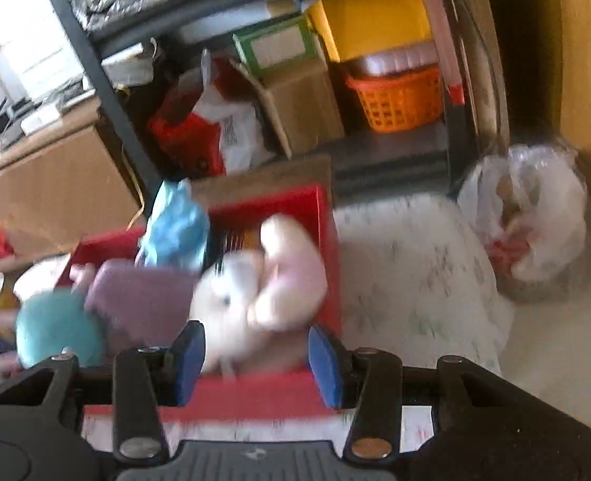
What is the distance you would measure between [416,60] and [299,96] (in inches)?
9.20

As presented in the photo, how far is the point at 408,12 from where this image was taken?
55.5 centimetres

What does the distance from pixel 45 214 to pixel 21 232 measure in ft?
0.368

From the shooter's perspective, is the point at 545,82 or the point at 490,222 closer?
the point at 490,222

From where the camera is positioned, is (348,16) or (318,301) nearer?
(318,301)

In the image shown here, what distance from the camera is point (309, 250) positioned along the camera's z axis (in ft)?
0.822

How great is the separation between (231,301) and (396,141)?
578 millimetres

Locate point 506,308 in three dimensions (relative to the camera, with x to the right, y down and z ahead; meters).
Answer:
(0.318, 0.100, 0.523)

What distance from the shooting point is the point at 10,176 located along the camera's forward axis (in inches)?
25.94

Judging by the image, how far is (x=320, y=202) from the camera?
32.7 cm

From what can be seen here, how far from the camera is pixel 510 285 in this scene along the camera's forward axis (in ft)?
1.692

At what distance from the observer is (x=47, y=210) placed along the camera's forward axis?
2.365 feet

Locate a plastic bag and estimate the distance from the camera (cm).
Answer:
(526, 217), 52.0 cm

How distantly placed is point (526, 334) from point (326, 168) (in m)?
0.388

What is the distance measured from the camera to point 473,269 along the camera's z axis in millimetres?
317

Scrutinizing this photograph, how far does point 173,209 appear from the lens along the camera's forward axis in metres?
0.335

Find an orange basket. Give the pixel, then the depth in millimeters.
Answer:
(400, 95), 688 millimeters

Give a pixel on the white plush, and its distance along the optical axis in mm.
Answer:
(252, 295), 236 mm

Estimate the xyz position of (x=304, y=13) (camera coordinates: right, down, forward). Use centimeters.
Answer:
(2.5, -41.8, 64.3)

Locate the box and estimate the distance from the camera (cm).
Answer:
(252, 395), 23.2 cm
